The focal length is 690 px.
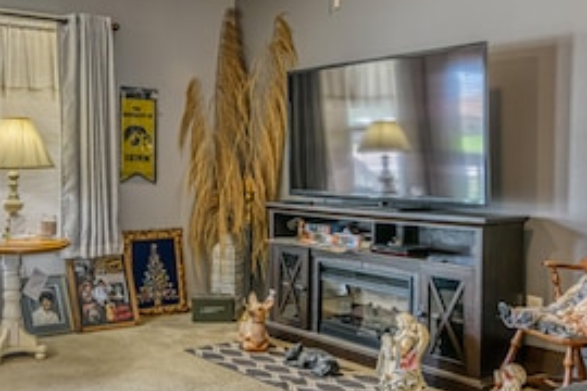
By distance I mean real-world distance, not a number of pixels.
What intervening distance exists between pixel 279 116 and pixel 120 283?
168 centimetres

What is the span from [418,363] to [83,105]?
8.60ft

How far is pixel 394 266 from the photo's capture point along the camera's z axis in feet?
13.0

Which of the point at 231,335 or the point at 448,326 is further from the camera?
the point at 231,335

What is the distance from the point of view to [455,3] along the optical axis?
4.27 m

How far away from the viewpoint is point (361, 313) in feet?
14.1

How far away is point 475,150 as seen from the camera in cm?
380

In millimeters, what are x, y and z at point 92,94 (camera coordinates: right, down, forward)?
(-1367, -689, 4495)

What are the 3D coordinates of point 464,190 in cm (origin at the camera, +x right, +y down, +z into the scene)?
(86, -3, 388)

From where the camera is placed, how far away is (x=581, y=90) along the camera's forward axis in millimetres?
3793

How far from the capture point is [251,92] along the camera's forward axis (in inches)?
211

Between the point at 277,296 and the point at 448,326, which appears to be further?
the point at 277,296

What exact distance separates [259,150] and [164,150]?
717 mm

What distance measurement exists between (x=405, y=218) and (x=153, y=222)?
6.59ft

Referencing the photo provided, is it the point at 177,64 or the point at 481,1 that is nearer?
the point at 481,1

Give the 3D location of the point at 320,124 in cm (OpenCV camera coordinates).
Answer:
(14, -45, 453)

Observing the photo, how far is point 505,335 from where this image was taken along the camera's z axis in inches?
148

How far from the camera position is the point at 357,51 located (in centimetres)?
475

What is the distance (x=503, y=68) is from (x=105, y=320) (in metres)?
2.90

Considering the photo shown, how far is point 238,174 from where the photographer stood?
17.1 ft

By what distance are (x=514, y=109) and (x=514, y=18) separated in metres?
0.49
